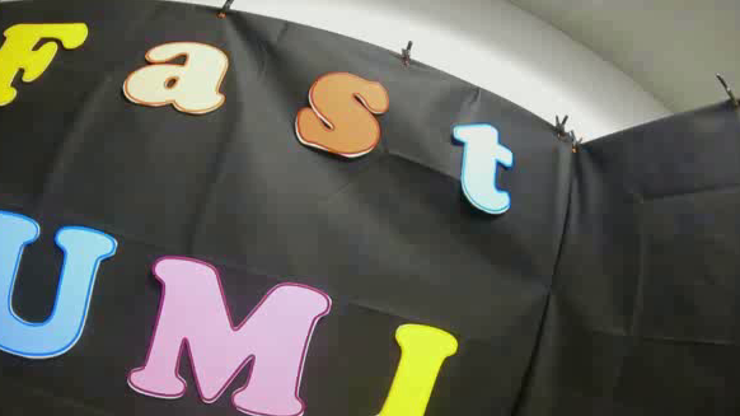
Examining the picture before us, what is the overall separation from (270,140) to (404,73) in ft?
1.405

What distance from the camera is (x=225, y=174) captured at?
0.777m

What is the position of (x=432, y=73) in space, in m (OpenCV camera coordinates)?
(0.178, -0.421, 1.067)

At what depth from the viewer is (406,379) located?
788 millimetres

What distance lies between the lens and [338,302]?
30.85 inches

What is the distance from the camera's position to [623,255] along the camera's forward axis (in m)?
0.888

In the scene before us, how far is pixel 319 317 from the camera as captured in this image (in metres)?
0.759

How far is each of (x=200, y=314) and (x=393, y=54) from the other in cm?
86.4

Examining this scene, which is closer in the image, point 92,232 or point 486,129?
point 92,232

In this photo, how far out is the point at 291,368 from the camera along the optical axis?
70.9cm

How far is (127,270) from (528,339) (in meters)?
0.913

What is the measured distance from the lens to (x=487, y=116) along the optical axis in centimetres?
108.1

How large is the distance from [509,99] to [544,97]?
0.194 metres

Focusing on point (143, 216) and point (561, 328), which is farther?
point (561, 328)

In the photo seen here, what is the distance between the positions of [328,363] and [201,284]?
0.298 meters

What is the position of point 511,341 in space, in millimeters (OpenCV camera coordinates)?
(351, 343, 912)

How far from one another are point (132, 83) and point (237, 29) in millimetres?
294

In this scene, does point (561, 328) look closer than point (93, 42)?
No

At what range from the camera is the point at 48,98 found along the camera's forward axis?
69.1 centimetres

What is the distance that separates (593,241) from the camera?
0.980m

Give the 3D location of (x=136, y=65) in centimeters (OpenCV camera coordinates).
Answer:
(-48.6, -40.0, 78.3)
